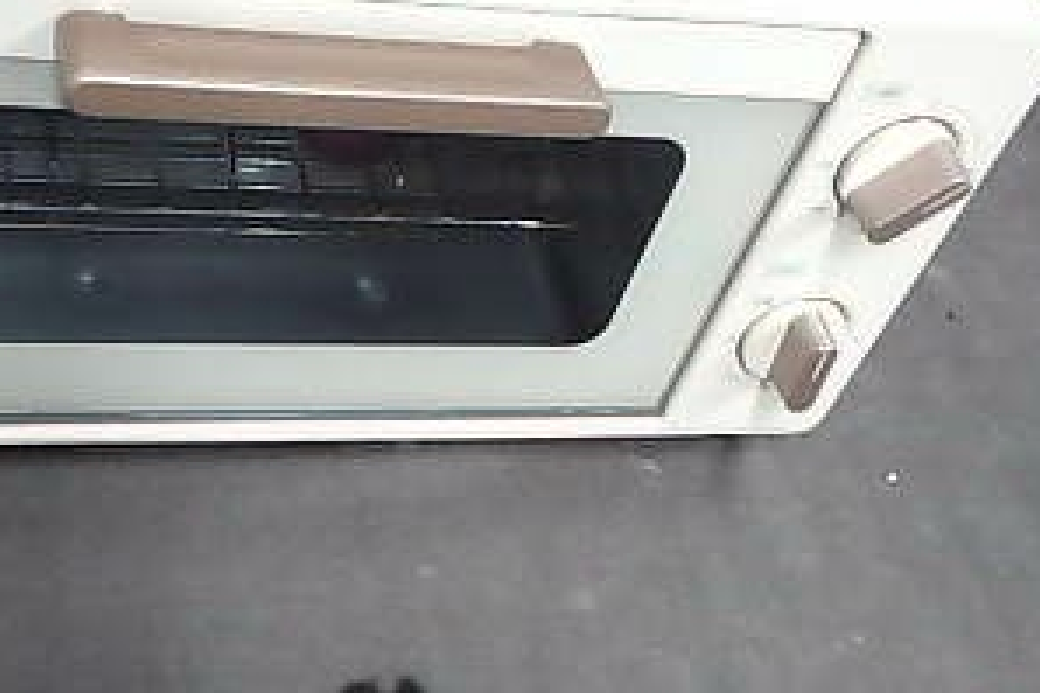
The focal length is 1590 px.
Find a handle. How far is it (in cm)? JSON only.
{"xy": [148, 71], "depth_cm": 36.1}
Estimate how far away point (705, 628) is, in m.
0.544
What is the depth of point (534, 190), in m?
0.479
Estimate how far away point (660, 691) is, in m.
0.523
